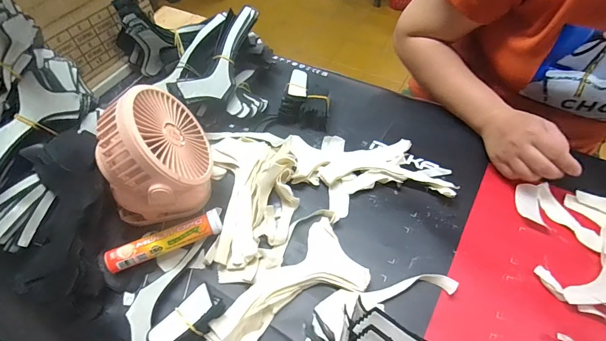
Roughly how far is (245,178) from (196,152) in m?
0.073

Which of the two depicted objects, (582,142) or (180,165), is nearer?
(180,165)

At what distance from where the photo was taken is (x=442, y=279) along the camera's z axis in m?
0.385

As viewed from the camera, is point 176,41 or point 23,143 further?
point 176,41

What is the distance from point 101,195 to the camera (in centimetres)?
41.4

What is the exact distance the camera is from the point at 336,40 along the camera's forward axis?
6.190ft

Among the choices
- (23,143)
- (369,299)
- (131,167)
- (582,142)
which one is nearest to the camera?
(131,167)

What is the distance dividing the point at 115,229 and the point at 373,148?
1.191ft

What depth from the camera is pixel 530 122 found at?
434mm

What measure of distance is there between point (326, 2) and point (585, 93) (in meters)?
1.807

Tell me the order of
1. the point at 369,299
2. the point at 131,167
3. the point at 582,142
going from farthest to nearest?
the point at 582,142 > the point at 369,299 > the point at 131,167

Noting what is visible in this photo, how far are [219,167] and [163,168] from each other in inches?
5.70

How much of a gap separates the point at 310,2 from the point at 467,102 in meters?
1.765

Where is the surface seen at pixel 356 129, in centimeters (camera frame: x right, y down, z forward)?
(8.3, -6.3, 53.7)

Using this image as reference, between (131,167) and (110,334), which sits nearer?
(131,167)

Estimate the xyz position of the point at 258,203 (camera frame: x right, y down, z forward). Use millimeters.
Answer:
(-56, 42, 437)

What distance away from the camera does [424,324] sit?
37.3 cm

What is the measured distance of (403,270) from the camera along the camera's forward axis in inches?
16.02

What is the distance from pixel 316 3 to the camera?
202.9 centimetres

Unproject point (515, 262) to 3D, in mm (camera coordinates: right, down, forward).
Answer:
(250, 108, 408)

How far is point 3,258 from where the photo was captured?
43.7 cm

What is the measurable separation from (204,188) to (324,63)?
141.7 cm

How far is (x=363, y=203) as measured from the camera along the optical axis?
462 millimetres
